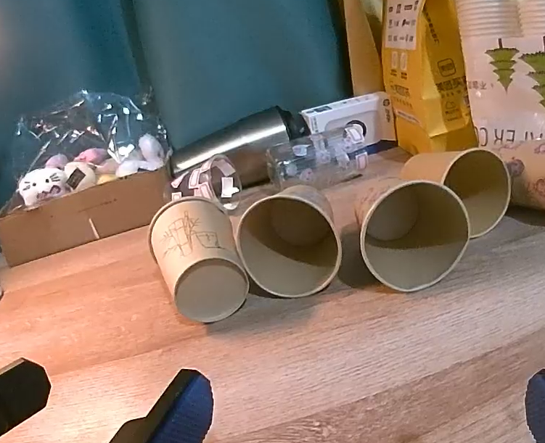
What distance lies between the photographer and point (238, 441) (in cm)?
20.7

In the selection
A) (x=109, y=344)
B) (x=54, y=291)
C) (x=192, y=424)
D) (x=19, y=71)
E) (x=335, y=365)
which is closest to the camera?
(x=192, y=424)

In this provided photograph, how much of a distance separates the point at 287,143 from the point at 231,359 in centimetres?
29.4

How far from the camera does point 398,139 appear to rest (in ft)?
1.923

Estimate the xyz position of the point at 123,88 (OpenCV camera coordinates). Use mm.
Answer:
(-214, -183, 585)

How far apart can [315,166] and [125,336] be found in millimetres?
274

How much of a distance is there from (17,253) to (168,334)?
0.348 metres

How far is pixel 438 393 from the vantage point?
199 mm

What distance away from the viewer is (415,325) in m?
0.253

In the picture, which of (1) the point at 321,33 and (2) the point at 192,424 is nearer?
(2) the point at 192,424

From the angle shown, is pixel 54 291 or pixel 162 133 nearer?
pixel 54 291

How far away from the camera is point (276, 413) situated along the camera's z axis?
22.0 cm

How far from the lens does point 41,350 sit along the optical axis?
334 mm

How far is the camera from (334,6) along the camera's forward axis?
22.08 inches

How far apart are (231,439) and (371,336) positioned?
4.08 inches

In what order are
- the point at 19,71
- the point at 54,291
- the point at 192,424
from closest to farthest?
1. the point at 192,424
2. the point at 54,291
3. the point at 19,71

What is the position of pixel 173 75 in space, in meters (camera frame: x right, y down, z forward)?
(-0.135, -0.189, 0.557)

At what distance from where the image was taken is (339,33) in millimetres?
572

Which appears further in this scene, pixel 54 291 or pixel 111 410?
pixel 54 291

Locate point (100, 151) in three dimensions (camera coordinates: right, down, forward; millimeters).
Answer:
(-230, -93, 558)

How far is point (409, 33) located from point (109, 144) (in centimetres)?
39.5

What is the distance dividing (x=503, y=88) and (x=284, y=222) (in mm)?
234

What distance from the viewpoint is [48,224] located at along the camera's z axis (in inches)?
20.61
